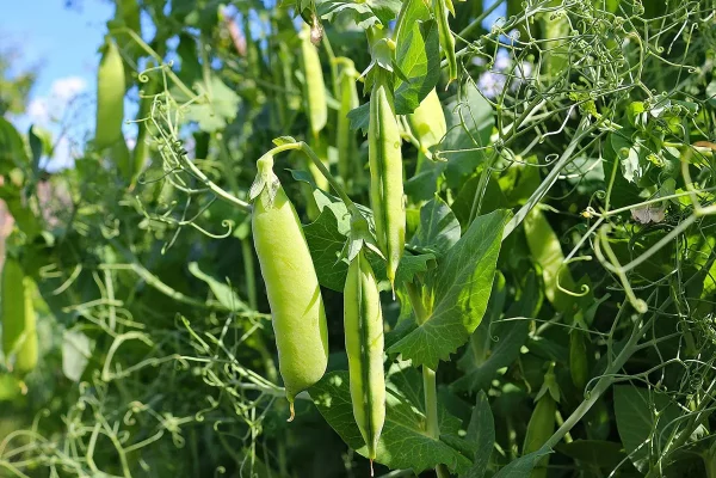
The width across the large swollen pea pod at (289, 285) works out to 1.6 centimetres.
Looking at the large swollen pea pod at (289, 285) and the green leaf at (395, 429), the one further back is the green leaf.
Measured end to end, the large swollen pea pod at (289, 285) is approximately 8.1 centimetres.
